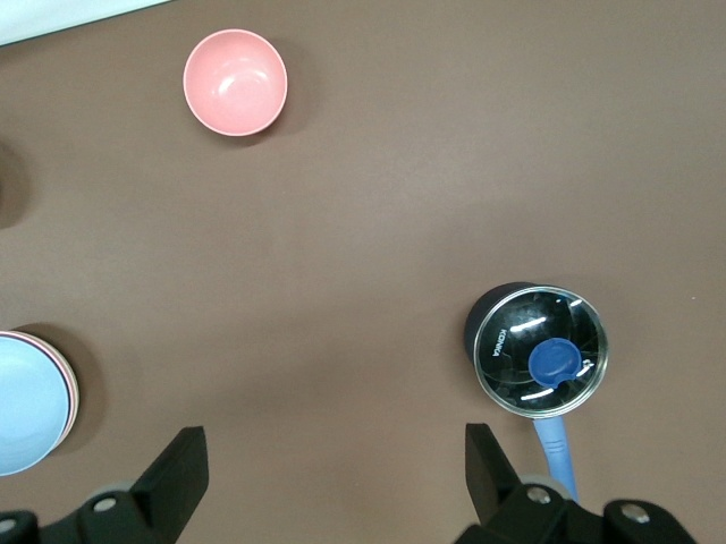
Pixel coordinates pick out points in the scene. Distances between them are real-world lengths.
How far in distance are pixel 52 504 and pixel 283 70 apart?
74.5 cm

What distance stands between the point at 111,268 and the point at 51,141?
0.202 meters

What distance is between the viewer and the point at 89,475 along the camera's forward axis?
675mm

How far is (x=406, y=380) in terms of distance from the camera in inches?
25.67

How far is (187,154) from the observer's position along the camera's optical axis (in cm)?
63.1

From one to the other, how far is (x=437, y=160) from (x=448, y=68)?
12.7 centimetres

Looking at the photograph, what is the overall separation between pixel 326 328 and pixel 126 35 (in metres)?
0.504

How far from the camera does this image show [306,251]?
0.638m

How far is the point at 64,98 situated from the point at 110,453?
535 mm

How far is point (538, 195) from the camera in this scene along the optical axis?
62.4cm

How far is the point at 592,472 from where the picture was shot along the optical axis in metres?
0.660

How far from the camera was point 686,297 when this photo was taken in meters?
0.631

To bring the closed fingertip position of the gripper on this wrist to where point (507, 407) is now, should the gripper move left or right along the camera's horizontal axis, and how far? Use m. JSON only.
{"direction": "right", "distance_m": 0.188}

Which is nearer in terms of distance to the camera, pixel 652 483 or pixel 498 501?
pixel 498 501

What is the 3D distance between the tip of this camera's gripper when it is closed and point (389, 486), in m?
0.570

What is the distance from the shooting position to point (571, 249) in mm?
630

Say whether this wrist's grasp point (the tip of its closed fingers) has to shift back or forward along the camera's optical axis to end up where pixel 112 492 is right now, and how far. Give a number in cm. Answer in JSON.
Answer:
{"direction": "back", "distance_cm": 5.6}

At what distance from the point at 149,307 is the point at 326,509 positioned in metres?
0.407

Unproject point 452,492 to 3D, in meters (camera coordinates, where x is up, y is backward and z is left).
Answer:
(-0.334, -0.666, -0.131)

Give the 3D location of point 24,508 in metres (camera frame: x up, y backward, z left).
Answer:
(-0.365, -0.679, 0.531)

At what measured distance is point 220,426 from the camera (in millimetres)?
663

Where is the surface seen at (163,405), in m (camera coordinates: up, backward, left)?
(-0.200, -0.662, 0.307)

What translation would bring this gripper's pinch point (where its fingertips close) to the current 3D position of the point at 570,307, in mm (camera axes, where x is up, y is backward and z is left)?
(18, -375, -263)

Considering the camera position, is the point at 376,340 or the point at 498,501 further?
the point at 376,340
